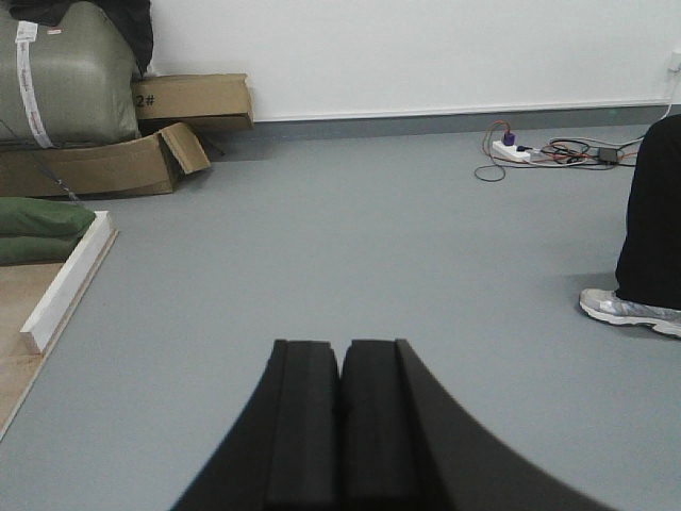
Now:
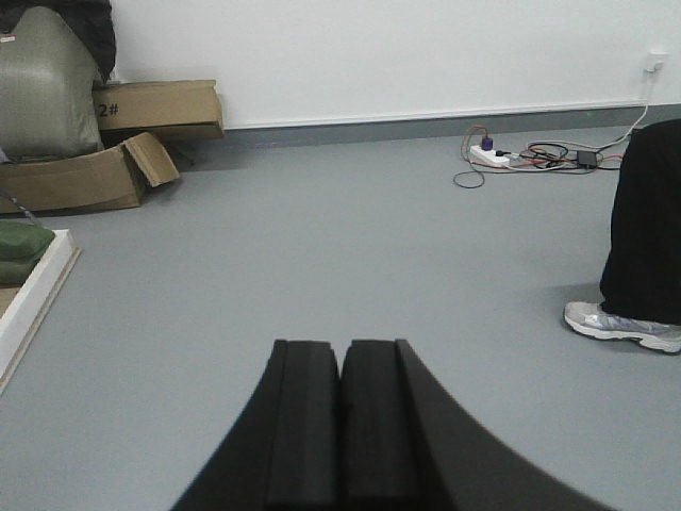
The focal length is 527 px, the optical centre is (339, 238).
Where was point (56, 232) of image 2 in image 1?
[97, 213]
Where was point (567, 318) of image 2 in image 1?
[582, 304]
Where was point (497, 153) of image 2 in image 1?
[518, 149]
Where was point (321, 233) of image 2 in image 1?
[345, 221]
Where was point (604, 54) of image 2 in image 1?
[628, 53]
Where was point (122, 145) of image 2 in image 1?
[158, 134]
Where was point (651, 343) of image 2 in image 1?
[664, 328]
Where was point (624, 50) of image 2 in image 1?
[648, 49]
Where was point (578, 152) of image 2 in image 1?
[599, 149]
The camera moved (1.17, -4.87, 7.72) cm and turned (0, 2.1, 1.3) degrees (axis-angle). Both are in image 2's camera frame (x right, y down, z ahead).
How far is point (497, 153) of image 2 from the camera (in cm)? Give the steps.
Same point in image 1: (518, 149)
Lens distortion: small
Without the rotation = (518, 149) rotated by (0, -2.1, -1.3) degrees = (495, 146)
Parallax in y = 146 − 153 = -7 px, too small to triangulate
Depth by eye ≈ 244.7 cm
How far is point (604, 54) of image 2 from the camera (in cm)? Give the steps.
Same point in image 1: (628, 53)
Lens distortion: small
Without the rotation = (628, 53) rotated by (0, -2.1, -1.3) degrees = (599, 50)
Parallax in x = 599 − 604 = -5 px, too small to triangulate
Depth by eye ≈ 258.4 cm
